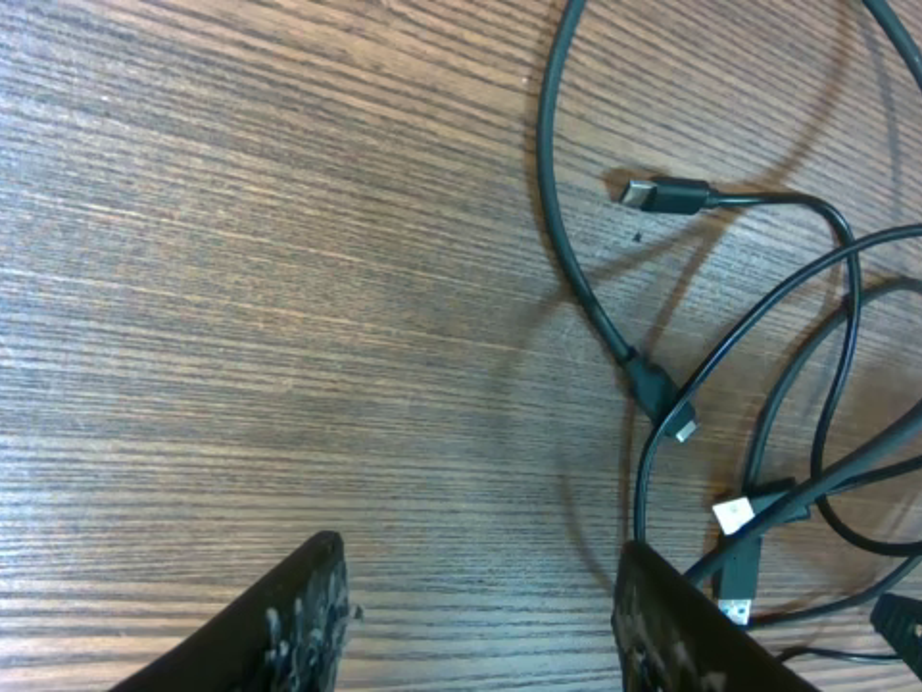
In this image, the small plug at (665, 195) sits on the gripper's right.
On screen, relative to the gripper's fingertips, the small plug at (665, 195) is higher.
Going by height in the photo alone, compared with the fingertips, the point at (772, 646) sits lower.
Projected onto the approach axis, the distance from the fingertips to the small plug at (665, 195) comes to 9.9 cm.
